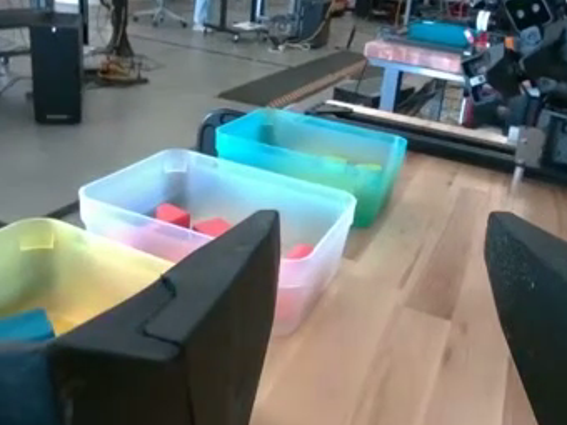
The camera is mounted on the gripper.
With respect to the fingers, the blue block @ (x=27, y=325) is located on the left.
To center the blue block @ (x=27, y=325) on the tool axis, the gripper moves 186 mm left and 140 mm down.
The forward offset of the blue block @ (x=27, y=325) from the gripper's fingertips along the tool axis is 148 mm.
